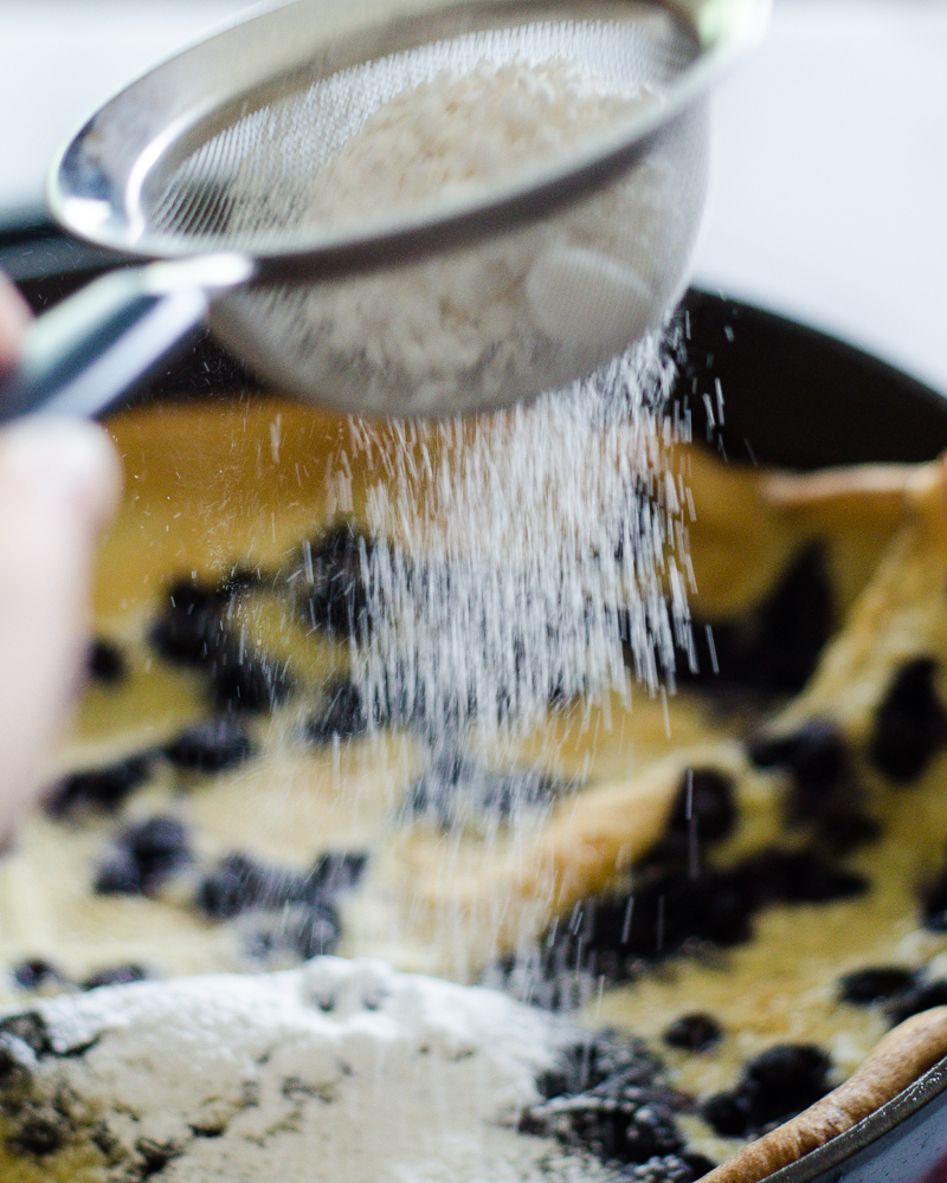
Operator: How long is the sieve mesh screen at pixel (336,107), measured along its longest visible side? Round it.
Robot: Measured end to end, the sieve mesh screen at pixel (336,107) is approximately 7cm.
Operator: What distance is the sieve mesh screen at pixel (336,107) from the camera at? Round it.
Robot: Along the camera's viewing axis, the sieve mesh screen at pixel (336,107) is 23cm out.
